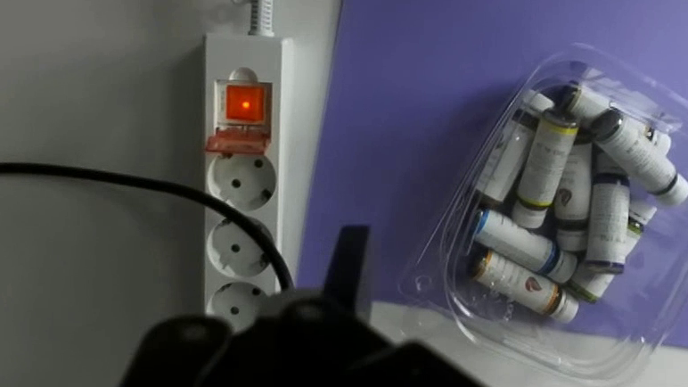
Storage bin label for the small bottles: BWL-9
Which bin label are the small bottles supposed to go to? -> Bin BWL-9
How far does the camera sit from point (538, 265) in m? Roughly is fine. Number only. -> 0.42
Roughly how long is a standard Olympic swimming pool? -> An Olympic swimming pool is 50 metres long.
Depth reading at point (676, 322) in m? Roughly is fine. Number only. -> 0.45
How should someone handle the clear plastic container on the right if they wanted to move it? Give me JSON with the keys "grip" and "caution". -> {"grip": "support it from underneath or hold it gently by both sides", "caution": "keep it level so the loose little bottles don't roll out, and don't squeeze the thin plastic"}
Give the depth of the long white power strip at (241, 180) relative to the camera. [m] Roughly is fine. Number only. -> 0.42
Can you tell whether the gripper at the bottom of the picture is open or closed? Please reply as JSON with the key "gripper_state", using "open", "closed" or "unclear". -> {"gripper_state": "unclear"}
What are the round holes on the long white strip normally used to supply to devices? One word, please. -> Electricity
